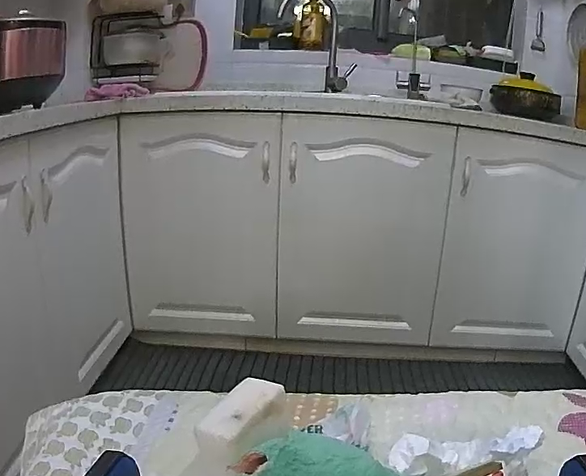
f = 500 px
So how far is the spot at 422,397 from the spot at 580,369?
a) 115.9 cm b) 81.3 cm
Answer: a)
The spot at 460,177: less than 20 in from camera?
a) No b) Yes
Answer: a)
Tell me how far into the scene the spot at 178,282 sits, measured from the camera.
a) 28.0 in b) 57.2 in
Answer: b)
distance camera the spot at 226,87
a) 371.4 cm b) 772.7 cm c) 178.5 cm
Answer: c)
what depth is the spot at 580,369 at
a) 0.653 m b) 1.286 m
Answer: b)
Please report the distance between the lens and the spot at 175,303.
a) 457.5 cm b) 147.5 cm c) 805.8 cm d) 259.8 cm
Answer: b)
